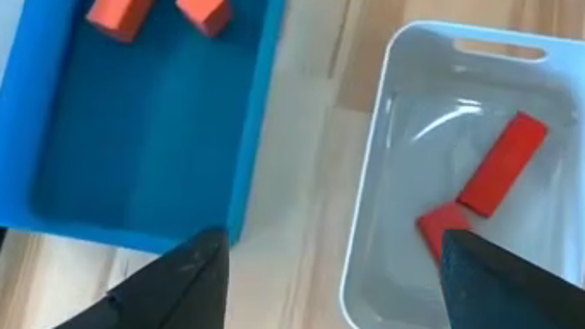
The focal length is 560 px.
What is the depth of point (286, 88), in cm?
43.0
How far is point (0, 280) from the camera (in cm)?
42.9
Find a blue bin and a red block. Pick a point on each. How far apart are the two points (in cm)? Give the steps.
Blue bin: at (117, 156), depth ≈ 43.7 cm
Red block: at (514, 151), depth ≈ 37.9 cm
Difference in the image plane ≈ 29.0 cm
Depth difference = 43.7 - 37.9 = 5.8 cm
Total distance = √(difference in the image plane² + depth difference²) = √(29.0² + 5.8²) = 29.6 cm
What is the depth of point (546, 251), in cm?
37.5
